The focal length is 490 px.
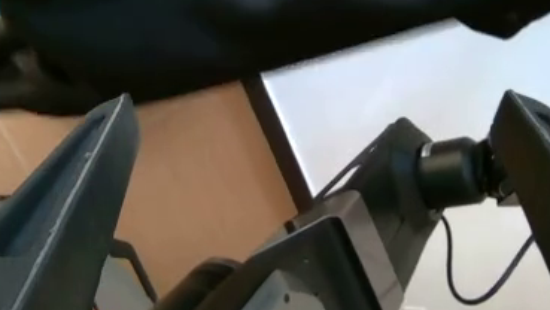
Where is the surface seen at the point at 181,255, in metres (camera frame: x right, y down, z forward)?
(-0.274, 0.293, 1.435)

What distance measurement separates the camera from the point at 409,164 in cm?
61.2

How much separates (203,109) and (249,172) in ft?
0.944

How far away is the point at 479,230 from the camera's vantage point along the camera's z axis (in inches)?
63.81

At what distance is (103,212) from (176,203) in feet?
4.424

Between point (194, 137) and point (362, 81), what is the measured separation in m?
0.575

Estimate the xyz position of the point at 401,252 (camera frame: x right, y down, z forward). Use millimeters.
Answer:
(147, 113, 564)

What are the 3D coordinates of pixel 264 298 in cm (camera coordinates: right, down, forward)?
(-0.9, 11.9, 40.6)

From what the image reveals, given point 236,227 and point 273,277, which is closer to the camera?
point 273,277

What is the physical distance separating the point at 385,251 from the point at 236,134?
4.009ft

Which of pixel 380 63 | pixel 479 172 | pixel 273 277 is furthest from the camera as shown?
pixel 380 63

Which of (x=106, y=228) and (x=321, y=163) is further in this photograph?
(x=321, y=163)

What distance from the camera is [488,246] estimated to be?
1631mm

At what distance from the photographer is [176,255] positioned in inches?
56.10

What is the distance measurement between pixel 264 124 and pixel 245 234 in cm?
42.4

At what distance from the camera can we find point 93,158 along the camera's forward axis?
5.08 inches

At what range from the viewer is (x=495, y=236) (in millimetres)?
1603

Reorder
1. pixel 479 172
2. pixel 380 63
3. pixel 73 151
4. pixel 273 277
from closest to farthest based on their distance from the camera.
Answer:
1. pixel 73 151
2. pixel 273 277
3. pixel 479 172
4. pixel 380 63

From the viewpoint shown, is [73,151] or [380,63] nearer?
[73,151]

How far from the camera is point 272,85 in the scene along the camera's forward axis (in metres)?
1.747

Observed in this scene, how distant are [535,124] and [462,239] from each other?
1.643 meters

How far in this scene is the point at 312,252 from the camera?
1.573 feet

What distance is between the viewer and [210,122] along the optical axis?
1633mm
